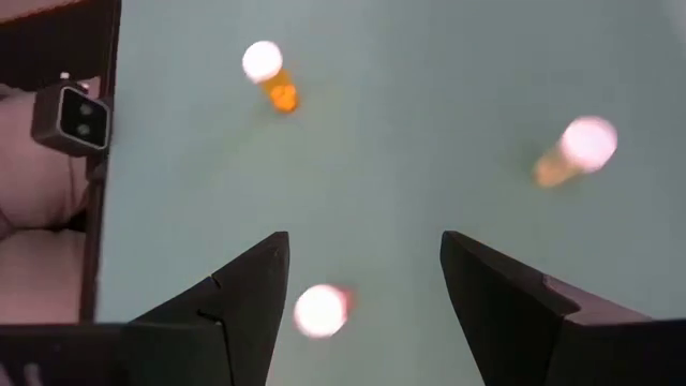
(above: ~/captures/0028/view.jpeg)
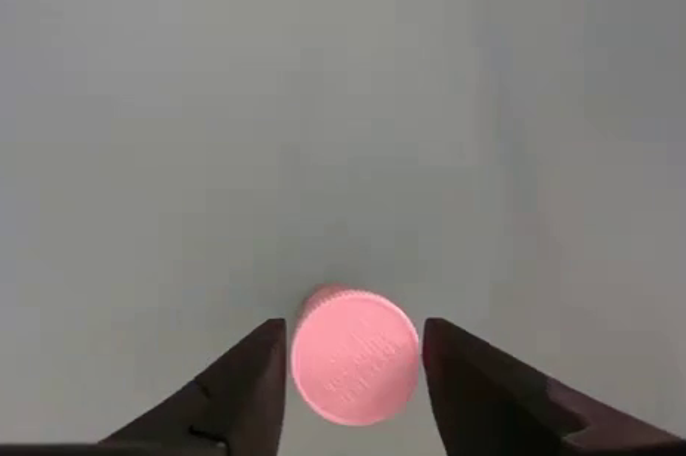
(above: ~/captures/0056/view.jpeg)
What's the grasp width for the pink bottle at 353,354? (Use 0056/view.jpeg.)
0.025 metres

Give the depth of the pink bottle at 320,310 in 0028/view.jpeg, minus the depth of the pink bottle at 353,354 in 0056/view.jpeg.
0.094 metres

